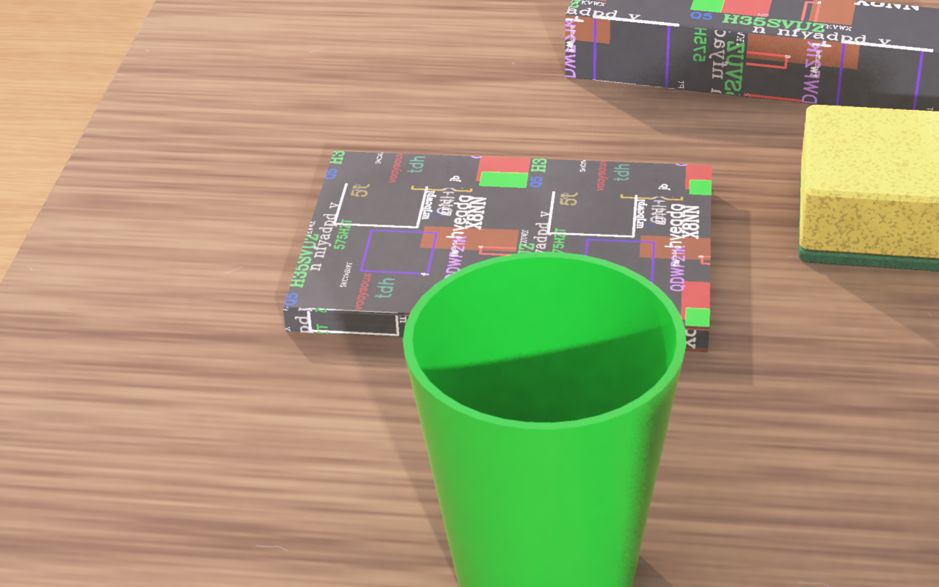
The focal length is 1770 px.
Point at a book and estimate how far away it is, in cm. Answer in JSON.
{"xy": [487, 213], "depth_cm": 80.2}
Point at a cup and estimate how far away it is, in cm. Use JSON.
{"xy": [544, 370], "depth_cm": 63.4}
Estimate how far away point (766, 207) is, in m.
0.821
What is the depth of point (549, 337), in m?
0.627
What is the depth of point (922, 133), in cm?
79.6
